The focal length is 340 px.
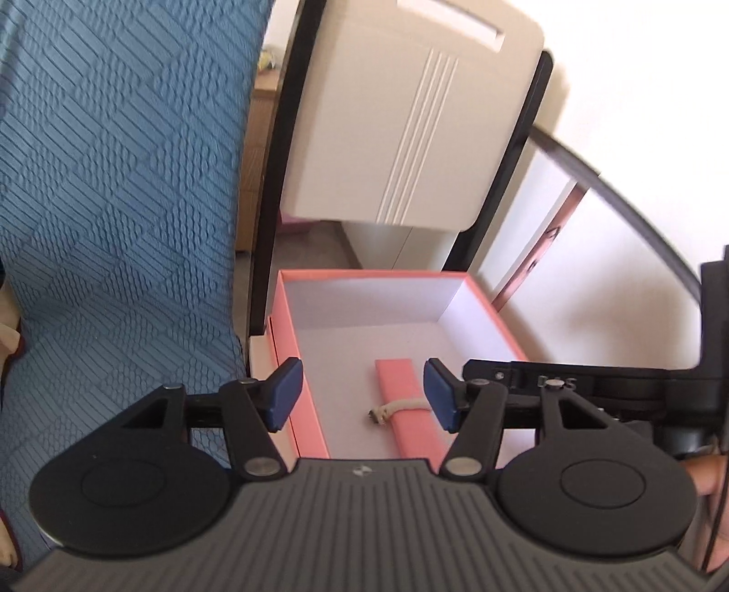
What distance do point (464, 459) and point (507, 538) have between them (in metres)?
0.023

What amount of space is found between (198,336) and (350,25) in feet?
1.376

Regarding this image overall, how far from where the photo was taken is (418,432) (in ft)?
1.306

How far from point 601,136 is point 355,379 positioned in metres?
0.534

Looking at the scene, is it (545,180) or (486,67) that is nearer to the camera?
(486,67)

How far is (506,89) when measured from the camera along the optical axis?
0.372m

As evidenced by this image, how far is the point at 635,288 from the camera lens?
0.366 m

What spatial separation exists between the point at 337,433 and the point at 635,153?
0.573 metres

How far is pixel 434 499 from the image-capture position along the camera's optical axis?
1.97 inches

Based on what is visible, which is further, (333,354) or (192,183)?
(333,354)

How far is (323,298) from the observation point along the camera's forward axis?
462 mm

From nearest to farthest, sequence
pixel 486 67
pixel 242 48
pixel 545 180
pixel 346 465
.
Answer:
pixel 346 465 < pixel 242 48 < pixel 486 67 < pixel 545 180

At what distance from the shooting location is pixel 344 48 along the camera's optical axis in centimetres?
28.3

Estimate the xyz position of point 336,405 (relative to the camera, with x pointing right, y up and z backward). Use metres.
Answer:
(-0.039, -0.152, -0.428)

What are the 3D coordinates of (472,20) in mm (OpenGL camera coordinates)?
(128, 324, -299)

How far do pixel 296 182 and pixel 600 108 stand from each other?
0.480 m

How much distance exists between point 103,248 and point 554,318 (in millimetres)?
652

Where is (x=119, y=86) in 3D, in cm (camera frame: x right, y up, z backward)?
(-24.8, 20.4, -22.7)

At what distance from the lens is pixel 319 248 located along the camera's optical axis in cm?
132.3

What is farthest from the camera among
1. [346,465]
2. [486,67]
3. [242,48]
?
[486,67]

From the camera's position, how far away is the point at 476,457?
62mm

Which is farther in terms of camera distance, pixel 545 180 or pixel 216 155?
pixel 545 180

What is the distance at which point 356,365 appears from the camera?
1.597ft
